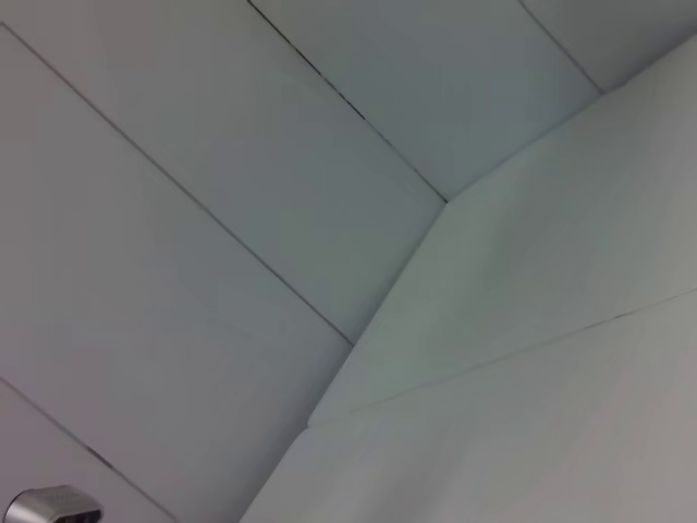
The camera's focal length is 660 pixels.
pixel [618, 304] or pixel [667, 136] in front = Pixel [618, 304].
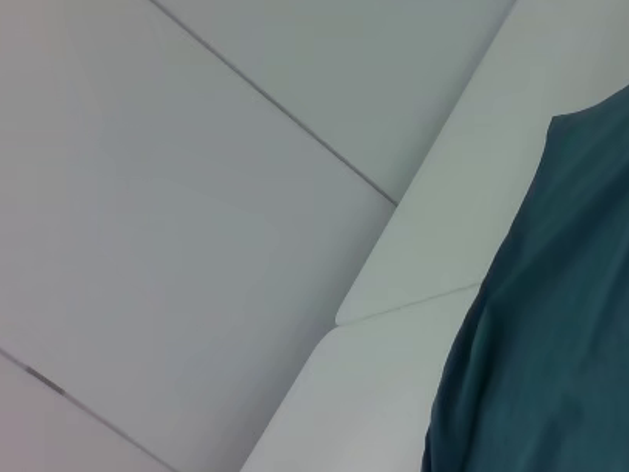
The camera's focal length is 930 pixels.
pixel [289, 177] or pixel [430, 265] in front = Pixel [430, 265].
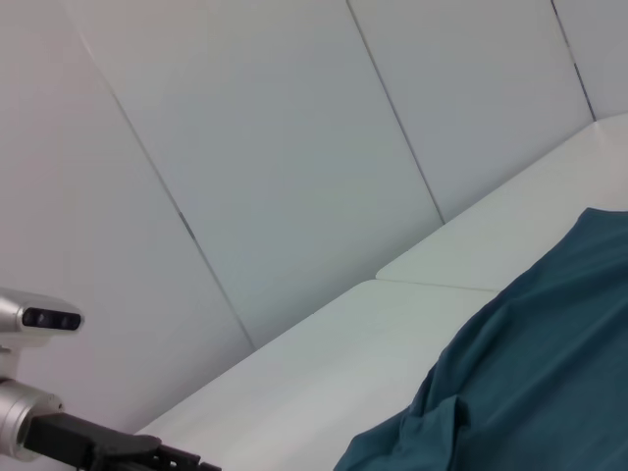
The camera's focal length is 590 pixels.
pixel [434, 163] or pixel [153, 250] in front = Pixel [153, 250].
